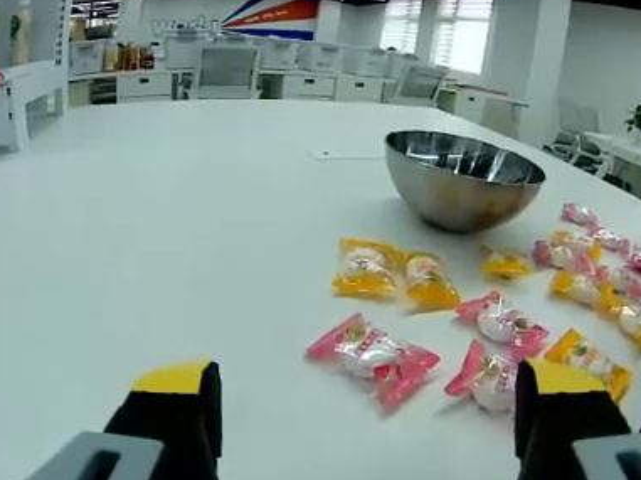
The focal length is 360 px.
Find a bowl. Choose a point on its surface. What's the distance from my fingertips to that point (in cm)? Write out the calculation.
Where the fingertips would meet: at (362, 333), depth ≈ 12.4 cm
Bowl: at (465, 186), depth ≈ 33.0 cm
Ahead = object depth - fingertip depth = 33.0 - 12.4 = 20.6 cm
Right of the fingertips ≈ 9.4 cm
Down from the fingertips ≈ -6.0 cm
Distance = √(ahead² + right² + down²) = √(20.6² + 9.4² + (-6.0)²) = 23.4 cm
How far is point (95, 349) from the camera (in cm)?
17.0
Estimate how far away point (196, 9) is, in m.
5.985
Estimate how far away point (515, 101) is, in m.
3.512
